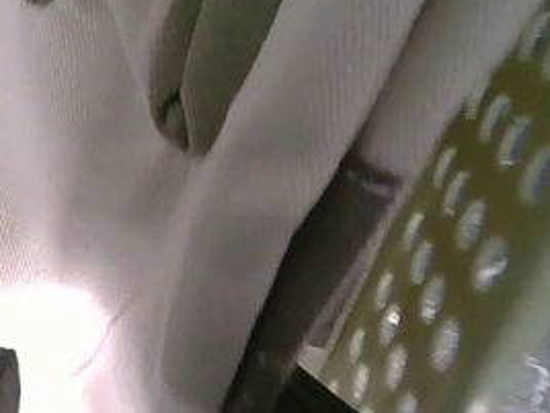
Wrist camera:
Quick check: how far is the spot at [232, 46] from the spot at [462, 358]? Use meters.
0.057 m

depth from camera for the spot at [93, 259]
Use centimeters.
About 14.7 cm from the camera.

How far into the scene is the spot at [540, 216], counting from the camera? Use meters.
0.116 m or so.

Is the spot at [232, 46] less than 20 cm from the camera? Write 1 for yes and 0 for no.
1

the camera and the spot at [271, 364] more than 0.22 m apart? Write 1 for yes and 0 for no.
0

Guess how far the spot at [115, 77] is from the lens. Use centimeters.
Estimated at 13.3 cm.

